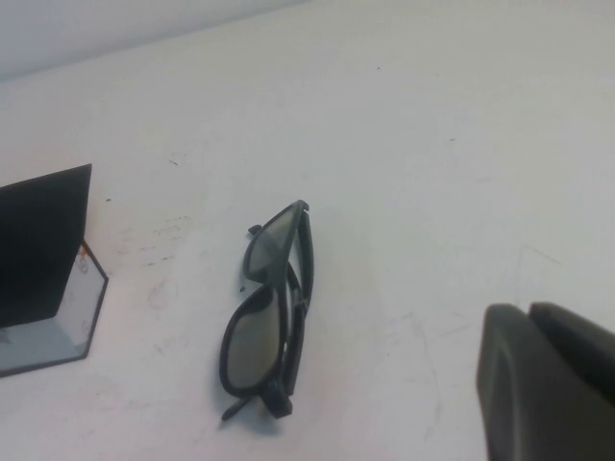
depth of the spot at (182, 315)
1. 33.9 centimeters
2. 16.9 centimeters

1

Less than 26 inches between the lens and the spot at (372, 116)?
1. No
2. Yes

2

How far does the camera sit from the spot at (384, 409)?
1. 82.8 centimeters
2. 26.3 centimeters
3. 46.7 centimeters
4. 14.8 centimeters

2

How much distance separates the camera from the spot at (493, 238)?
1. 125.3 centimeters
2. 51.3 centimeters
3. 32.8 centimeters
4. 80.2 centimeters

3

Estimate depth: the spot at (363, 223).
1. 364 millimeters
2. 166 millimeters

1

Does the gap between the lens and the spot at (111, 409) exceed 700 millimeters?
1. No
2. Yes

1

